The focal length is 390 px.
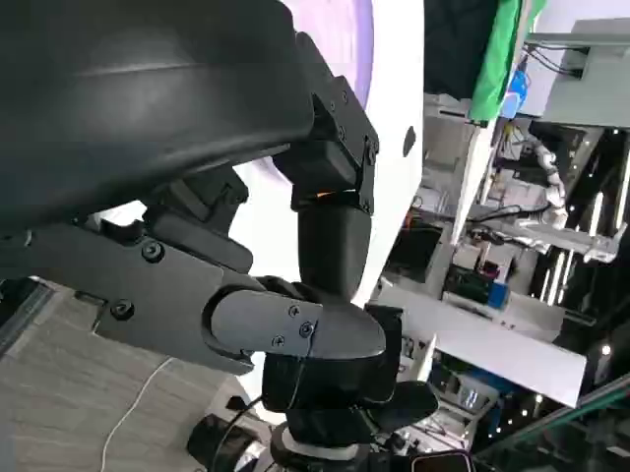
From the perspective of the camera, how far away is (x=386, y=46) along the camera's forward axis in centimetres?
48.9

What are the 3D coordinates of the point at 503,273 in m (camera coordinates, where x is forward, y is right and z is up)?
(4.959, 2.352, -0.469)

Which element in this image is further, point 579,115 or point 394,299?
point 394,299

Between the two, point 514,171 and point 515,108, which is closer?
point 515,108

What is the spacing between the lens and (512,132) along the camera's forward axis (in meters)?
2.771

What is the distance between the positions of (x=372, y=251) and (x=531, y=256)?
491.3 centimetres

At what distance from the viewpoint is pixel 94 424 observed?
1.213 metres

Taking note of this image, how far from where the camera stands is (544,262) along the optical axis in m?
4.753

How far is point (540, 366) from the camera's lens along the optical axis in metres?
3.058

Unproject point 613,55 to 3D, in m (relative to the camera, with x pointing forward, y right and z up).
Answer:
(1.336, 1.023, 0.638)

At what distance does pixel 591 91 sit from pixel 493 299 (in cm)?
410.0

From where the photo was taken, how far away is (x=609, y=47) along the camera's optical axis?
4.458 ft

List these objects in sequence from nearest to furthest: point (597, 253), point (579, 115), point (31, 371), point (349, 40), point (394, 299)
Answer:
point (349, 40)
point (31, 371)
point (579, 115)
point (597, 253)
point (394, 299)

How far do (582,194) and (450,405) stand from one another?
281.1 cm

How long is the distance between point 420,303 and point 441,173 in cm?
224.1

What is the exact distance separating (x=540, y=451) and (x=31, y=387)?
4.629 m

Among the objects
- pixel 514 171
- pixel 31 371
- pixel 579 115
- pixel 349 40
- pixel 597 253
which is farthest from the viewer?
pixel 514 171

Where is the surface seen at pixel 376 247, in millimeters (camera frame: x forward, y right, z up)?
(738, 107, -19)

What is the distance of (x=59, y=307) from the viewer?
1003 mm

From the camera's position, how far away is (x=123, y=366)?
4.129 feet

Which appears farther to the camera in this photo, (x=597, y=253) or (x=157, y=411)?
(x=597, y=253)

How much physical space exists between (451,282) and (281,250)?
5.182 m

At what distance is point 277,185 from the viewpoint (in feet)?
1.155
